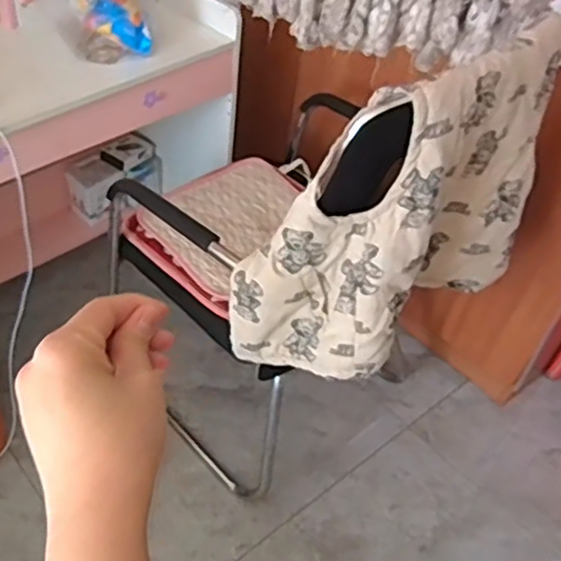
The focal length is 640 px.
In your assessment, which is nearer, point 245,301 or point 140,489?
point 140,489

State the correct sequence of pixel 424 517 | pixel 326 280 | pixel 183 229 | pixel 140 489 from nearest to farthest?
pixel 140 489
pixel 326 280
pixel 183 229
pixel 424 517

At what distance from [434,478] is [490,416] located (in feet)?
0.84

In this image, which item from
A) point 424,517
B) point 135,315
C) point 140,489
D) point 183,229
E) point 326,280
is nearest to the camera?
point 140,489

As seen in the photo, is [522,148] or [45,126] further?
[45,126]

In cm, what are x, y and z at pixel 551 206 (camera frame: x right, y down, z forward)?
(49.3, -13.4, 130.4)

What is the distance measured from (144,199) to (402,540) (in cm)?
89.1

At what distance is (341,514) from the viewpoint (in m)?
1.41

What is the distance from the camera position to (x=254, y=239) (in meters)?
1.34

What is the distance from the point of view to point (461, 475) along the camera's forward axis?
60.04 inches

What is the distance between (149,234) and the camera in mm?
1301

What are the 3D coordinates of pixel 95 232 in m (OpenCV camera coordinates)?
(-0.515, -0.133, 1.740)

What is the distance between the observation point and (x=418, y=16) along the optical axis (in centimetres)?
23.2

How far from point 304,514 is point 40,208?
102.7cm

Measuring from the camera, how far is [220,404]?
1595 mm

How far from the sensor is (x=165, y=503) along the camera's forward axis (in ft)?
4.37

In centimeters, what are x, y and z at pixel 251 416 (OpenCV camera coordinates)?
(-7.5, 33.9, 158.5)

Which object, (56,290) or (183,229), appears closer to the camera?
(183,229)

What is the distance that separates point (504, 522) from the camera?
145.1cm

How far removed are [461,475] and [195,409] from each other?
0.63 m

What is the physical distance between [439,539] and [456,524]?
58 mm

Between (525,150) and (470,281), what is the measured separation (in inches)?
9.28

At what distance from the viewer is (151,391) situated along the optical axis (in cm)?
29.4
